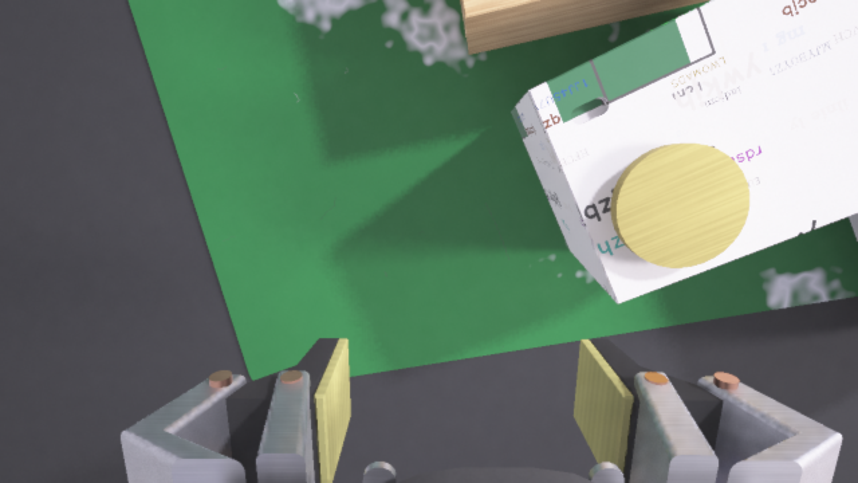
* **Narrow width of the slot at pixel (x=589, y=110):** 5 mm
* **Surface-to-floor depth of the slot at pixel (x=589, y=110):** 4 mm
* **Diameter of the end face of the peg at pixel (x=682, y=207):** 37 mm
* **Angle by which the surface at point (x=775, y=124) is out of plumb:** 90 degrees
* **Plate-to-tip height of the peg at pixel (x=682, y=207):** 6 mm
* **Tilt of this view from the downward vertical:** 13 degrees
